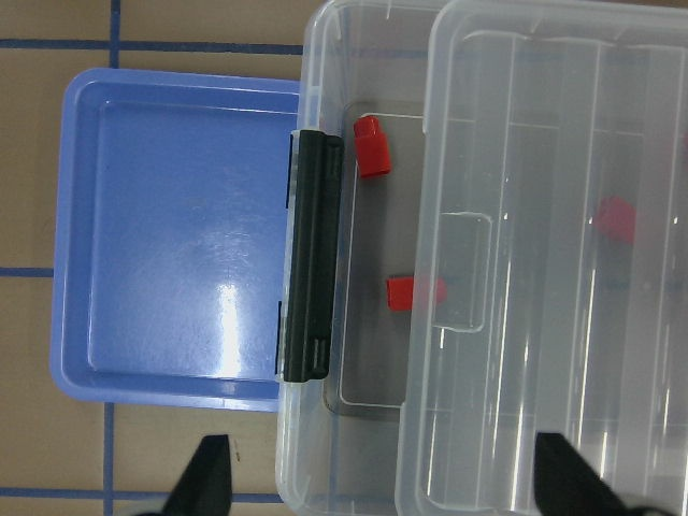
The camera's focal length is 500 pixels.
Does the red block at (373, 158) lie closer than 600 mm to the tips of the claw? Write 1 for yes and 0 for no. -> 1
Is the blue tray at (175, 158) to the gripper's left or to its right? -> left
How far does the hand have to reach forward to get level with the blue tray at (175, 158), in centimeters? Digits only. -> 37.5
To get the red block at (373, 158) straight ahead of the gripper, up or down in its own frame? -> up
